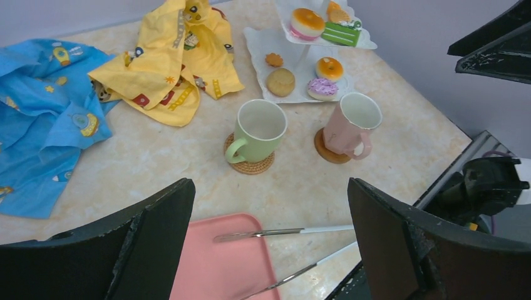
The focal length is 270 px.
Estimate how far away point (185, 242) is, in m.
0.412
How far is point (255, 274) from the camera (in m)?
0.413
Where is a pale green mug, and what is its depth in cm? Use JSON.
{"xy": [260, 119], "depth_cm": 48.0}
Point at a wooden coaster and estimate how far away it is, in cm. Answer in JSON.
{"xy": [248, 168], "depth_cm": 50.0}
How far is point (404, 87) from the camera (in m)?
0.744
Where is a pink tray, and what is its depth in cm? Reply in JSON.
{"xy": [225, 269], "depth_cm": 40.7}
